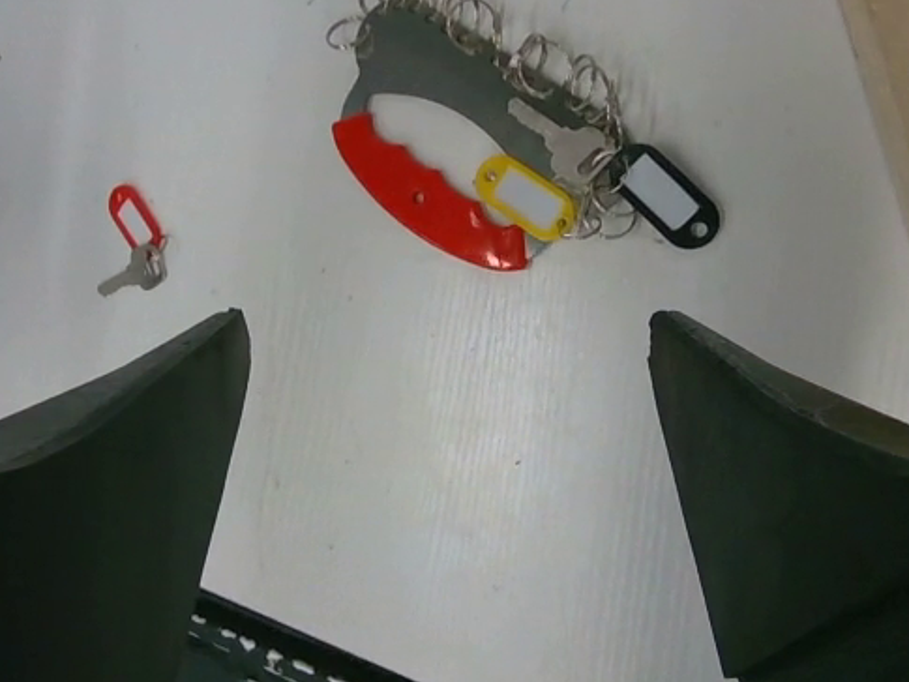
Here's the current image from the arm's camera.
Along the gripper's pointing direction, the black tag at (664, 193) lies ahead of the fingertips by 10.9cm.
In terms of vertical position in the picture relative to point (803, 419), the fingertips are further up.
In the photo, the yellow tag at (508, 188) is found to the right of the gripper.
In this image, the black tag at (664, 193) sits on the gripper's right.
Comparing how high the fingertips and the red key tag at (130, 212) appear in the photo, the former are lower.
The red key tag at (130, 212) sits 31.7cm from the gripper's fingertips.
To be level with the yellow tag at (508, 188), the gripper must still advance 13.1cm.
